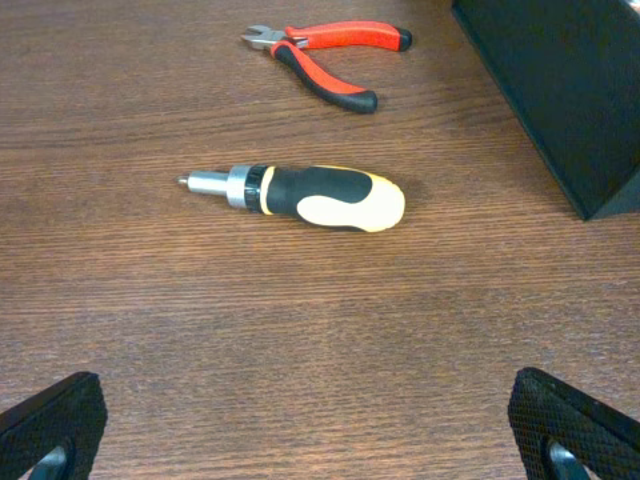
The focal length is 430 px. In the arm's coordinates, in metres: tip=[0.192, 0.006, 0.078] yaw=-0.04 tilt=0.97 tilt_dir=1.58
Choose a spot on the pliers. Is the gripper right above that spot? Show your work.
Pliers: pixel (340, 34)
Going straight down, the gripper lands at: (323, 435)
Offset right in the picture ≈ 0.013 m
Offset up in the picture ≈ 0.237 m
Picture right, in the arm's axes = (cos(yaw), sin(yaw)) = (cos(-0.04), sin(-0.04)) = (0.999, -0.040)
Picture up, in the arm's axes = (-sin(yaw), cos(yaw)) = (0.040, 0.999)
Move = offset right × picture right + offset up × picture up = 0.013 × (0.999, -0.040) + 0.237 × (0.040, 0.999) = (0.022, 0.236) m
Target = tip + move = (0.192, 0.006) + (0.022, 0.236) = (0.214, 0.242) m
Distance to move = √(0.022² + 0.236²) = 0.237 m
Lined up (within 0.02 m)? 0.237 ≥ 0.02, so no
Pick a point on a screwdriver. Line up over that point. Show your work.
Screwdriver: pixel (338, 198)
Going straight down, the gripper lands at: (323, 435)
Offset right in the picture ≈ 0.008 m
Offset up in the picture ≈ 0.096 m
Picture right, in the arm's axes = (cos(yaw), sin(yaw)) = (cos(-0.04), sin(-0.04)) = (0.999, -0.040)
Picture up, in the arm's axes = (-sin(yaw), cos(yaw)) = (0.040, 0.999)
Move = offset right × picture right + offset up × picture up = 0.008 × (0.999, -0.040) + 0.096 × (0.040, 0.999) = (0.012, 0.096) m
Target = tip + move = (0.192, 0.006) + (0.012, 0.096) = (0.204, 0.102) m
Distance to move = √(0.012² + 0.096²) = 0.097 m
Lined up to begin with (within 0.02 m)? 0.097 ≥ 0.02, so no
